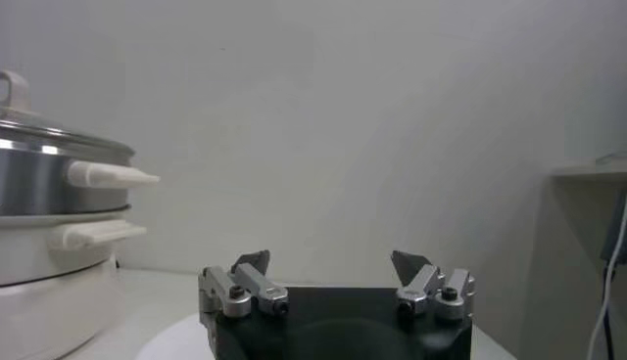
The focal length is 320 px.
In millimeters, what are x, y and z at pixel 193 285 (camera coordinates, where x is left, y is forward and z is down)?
(225, 582, 189)

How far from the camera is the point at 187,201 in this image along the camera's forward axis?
0.647 m

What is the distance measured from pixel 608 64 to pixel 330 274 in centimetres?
71.0

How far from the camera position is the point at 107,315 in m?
0.377

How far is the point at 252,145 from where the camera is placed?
64.9 cm

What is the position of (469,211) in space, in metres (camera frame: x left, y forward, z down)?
(-0.311, 0.650, 0.062)

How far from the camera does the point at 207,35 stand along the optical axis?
650 mm

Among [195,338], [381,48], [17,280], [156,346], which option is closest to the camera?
[17,280]

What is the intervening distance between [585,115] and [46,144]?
0.875m

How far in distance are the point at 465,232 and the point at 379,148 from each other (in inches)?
9.68

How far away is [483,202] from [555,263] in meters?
0.196

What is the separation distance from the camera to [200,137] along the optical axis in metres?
0.649

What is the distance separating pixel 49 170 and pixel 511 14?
80.2 cm

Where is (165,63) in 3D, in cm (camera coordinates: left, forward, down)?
(31.0, 65.0, -24.1)

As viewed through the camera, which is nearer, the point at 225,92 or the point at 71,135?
the point at 71,135

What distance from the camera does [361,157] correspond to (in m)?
0.648

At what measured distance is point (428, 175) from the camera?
649 mm

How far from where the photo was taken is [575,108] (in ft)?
2.130

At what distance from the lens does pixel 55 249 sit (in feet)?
0.946

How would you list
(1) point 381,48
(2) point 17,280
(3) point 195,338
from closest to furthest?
(2) point 17,280, (3) point 195,338, (1) point 381,48

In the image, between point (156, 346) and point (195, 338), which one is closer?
point (156, 346)

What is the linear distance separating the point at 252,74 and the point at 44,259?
477 mm

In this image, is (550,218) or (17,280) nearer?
(17,280)
